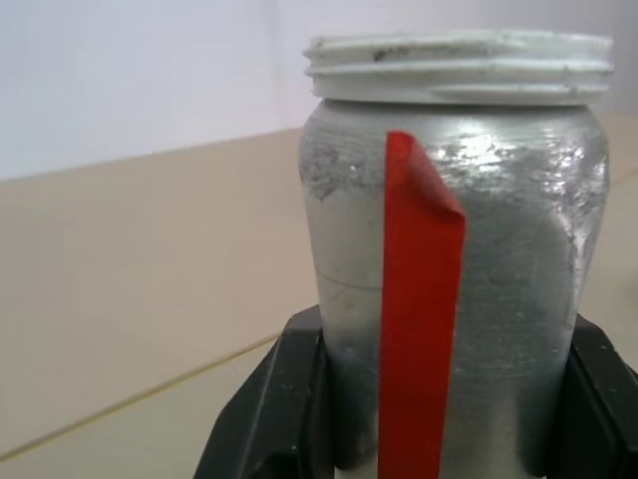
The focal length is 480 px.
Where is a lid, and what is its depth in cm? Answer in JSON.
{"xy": [459, 66], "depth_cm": 5.5}
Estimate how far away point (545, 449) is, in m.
0.077
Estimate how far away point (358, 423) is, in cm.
7.3
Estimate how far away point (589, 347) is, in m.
0.074
